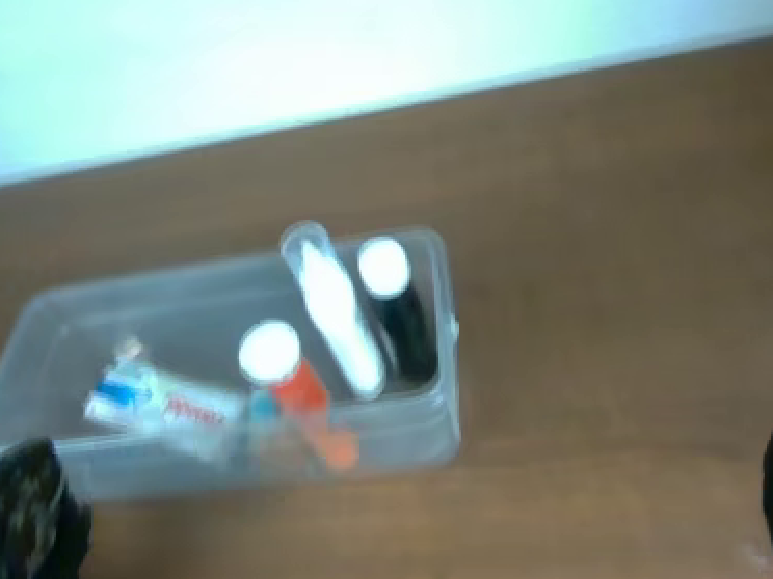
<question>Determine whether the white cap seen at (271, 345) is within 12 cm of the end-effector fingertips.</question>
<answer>no</answer>
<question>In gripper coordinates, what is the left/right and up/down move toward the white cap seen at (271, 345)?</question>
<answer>left 6.6 cm and down 14.2 cm</answer>
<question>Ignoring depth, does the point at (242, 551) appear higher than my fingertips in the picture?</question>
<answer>no</answer>
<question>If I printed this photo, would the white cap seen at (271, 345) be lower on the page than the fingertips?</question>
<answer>no</answer>
